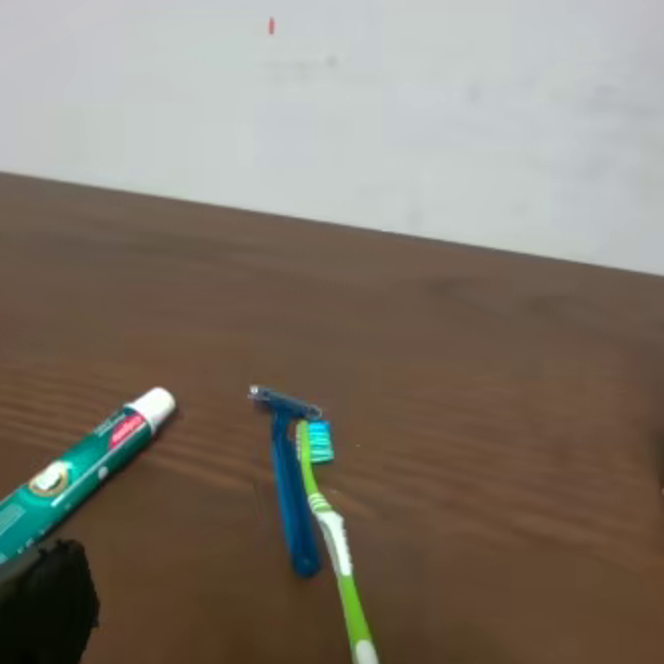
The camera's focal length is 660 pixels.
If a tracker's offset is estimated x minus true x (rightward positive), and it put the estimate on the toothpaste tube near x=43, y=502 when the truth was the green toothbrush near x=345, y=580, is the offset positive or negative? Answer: Negative
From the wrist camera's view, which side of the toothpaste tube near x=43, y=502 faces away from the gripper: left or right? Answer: Left
